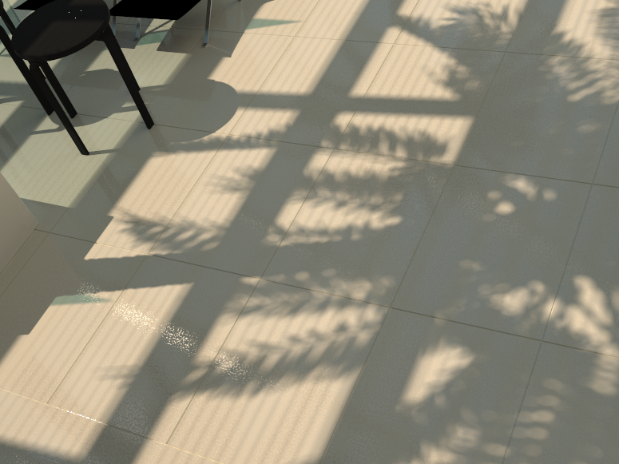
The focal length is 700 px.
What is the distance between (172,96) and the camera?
18.4 feet

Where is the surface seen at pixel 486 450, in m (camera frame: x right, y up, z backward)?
(0.83, -1.00, -3.09)

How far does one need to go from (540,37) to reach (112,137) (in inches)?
123

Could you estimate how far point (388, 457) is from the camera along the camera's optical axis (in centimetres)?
318

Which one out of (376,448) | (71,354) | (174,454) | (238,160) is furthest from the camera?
(238,160)

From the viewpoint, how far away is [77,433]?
12.0ft

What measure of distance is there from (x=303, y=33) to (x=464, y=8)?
1.23 meters

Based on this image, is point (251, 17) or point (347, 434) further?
point (251, 17)

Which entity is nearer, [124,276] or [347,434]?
[347,434]

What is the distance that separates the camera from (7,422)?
3812mm

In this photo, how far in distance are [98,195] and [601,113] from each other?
10.9 ft

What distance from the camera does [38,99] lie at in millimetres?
5702

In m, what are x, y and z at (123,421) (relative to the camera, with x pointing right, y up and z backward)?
(-1.00, -1.01, -3.65)

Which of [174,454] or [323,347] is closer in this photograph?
[174,454]

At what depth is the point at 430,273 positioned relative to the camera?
3893 mm

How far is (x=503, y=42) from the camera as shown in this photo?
16.9 ft

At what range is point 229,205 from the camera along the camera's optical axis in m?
4.63

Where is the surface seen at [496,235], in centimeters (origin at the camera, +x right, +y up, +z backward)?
(106, -2, -398)

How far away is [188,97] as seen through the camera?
218 inches

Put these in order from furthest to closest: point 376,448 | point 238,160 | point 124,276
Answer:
1. point 238,160
2. point 124,276
3. point 376,448

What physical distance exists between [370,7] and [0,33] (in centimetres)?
271

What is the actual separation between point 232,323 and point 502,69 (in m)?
2.57

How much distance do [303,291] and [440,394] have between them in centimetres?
105
